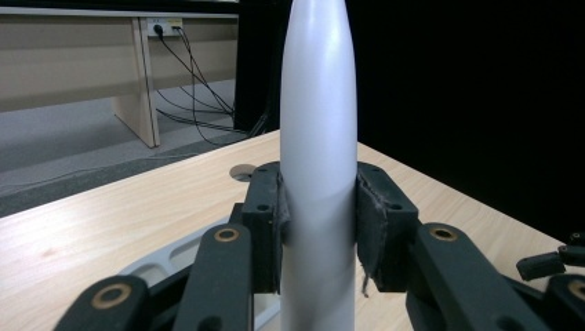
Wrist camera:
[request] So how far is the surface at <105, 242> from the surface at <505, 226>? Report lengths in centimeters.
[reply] 51.7 centimeters
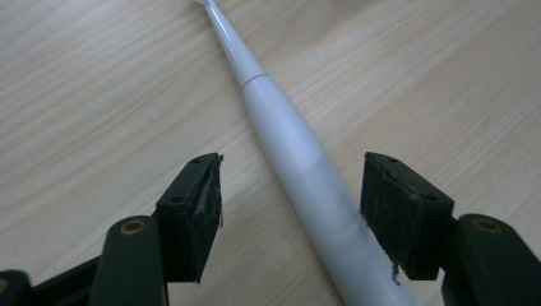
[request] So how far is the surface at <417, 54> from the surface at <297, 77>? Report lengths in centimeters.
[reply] 7.2 centimeters
